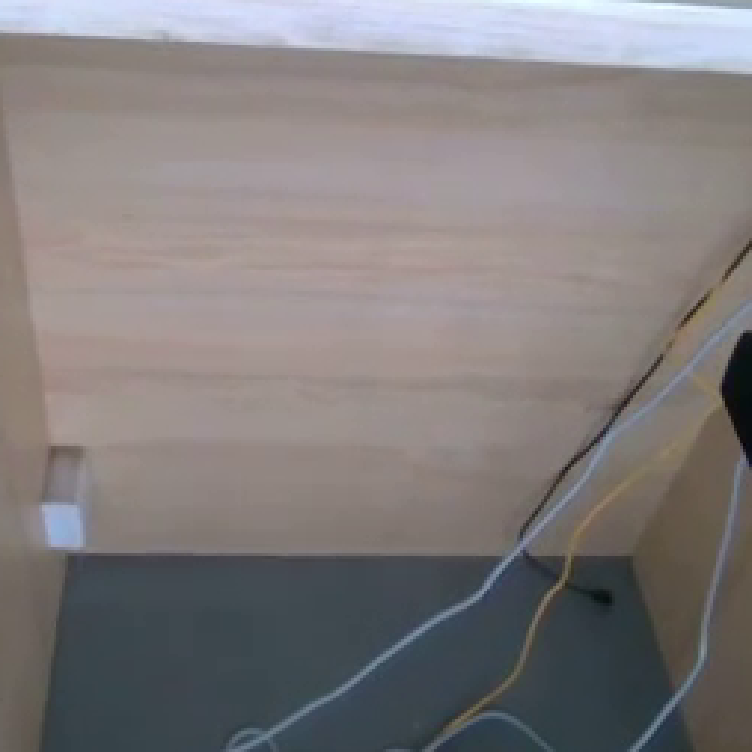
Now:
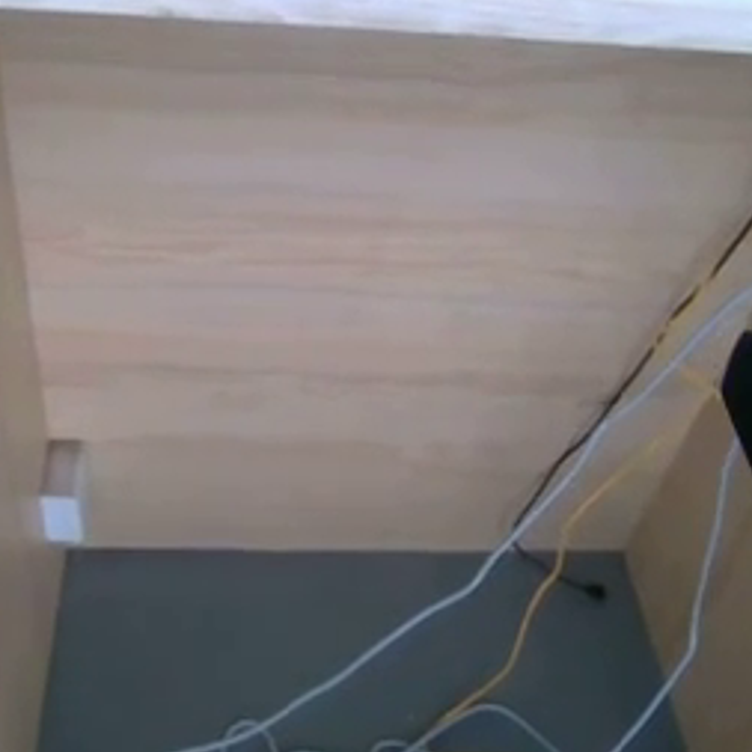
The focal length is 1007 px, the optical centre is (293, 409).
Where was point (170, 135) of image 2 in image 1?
[172, 139]
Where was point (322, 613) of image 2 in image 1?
[326, 620]
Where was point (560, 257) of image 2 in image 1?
[568, 261]
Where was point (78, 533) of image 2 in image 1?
[80, 539]
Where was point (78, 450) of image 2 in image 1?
[80, 456]
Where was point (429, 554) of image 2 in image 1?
[434, 559]
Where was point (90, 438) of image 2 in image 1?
[92, 444]
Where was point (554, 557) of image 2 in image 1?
[562, 563]
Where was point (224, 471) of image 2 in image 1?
[227, 476]
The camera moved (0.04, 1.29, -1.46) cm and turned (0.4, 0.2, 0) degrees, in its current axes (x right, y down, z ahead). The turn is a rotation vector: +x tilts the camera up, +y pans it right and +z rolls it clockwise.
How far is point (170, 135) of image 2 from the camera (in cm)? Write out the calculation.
Match in image 1: (172, 139)
Lens distortion: small
Corrected for the turn = (172, 139) rotated by (-0.4, -0.2, 0) degrees = (169, 146)
Parallax in y = 146 − 135 = 11 px
Pixels from centre = 146 − 409 = -263 px
Depth = (focal length × move down − pixels from centre × move ahead) ÷ parallax = (1007 × 1.29 − (-263) × (-1.46)) ÷ 11 = (1299.03 − 383.98) ÷ 11 = 915.05 ÷ 11 = 83.2 cm
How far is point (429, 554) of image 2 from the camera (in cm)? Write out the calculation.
Match in image 1: (434, 559)
Lens distortion: small
Corrected for the turn = (434, 559) rotated by (-0.4, -0.2, 0) degrees = (431, 566)
Parallax in y = 566 − 554 = 12 px
Pixels from centre = 566 − 409 = 157 px
Depth = (focal length × move down − pixels from centre × move ahead) ÷ parallax = (1007 × 1.29 − 157 × (-1.46)) ÷ 12 = (1299.03 − (-229.22)) ÷ 12 = 1528.25 ÷ 12 = 127.4 cm
